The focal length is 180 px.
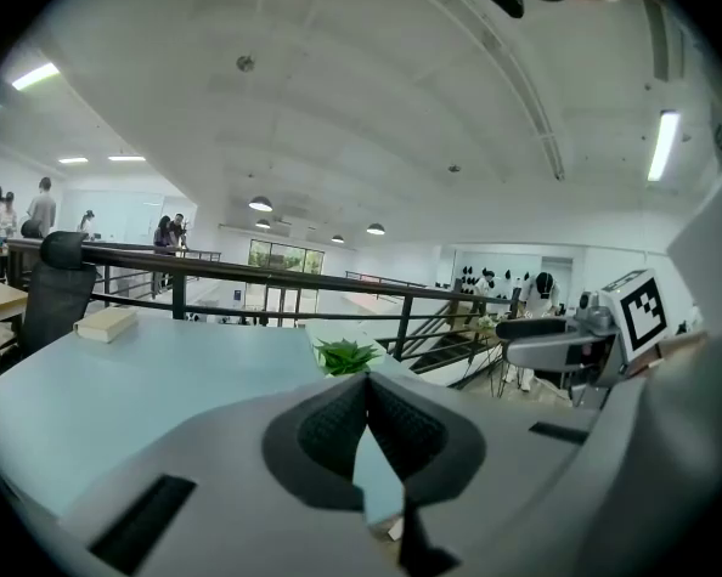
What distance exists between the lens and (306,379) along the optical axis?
46.7cm

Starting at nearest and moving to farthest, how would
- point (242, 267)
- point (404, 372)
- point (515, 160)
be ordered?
point (404, 372), point (242, 267), point (515, 160)

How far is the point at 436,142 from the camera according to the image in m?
2.646

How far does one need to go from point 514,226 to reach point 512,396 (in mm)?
3144

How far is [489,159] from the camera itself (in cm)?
260.9

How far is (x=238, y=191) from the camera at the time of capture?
5146mm

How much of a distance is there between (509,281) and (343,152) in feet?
17.852

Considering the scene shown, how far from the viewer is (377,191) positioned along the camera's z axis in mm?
4823

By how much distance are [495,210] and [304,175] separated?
478.3 centimetres

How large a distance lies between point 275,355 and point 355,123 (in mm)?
3723

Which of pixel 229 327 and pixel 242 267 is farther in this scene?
pixel 242 267

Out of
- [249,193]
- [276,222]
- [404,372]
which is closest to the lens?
[404,372]

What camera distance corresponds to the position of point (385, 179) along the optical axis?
418.7 centimetres

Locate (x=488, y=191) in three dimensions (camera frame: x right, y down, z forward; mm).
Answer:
(2891, -2199, 3359)

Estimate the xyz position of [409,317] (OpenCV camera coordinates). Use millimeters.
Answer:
(361, 221, 1346)

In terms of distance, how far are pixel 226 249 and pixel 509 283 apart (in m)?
9.293

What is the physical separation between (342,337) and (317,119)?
3741 mm

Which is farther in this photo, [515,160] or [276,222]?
[276,222]

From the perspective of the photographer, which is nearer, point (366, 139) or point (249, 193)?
point (366, 139)

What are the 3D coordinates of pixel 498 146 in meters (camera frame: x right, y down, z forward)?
(2.377, -2.434, 2.194)

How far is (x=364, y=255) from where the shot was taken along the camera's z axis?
24.967 feet

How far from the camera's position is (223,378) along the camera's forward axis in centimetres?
37.5

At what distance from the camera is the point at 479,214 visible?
3.569 meters
